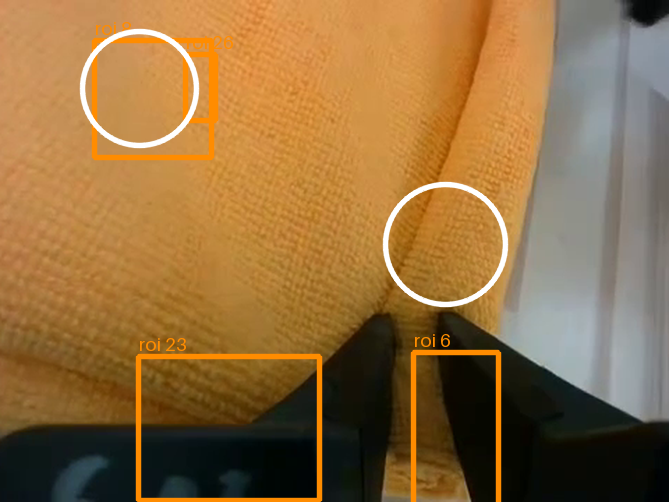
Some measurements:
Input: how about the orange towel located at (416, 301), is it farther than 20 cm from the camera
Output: No
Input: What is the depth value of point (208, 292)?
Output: 9.2 cm
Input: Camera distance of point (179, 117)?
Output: 10.1 cm
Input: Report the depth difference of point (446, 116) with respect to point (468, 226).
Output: 2.0 cm
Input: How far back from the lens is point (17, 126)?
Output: 8.3 cm
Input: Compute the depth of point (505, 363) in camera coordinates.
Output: 7.4 cm
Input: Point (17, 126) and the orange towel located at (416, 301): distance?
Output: 8.5 cm
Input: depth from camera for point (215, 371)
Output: 8.9 cm
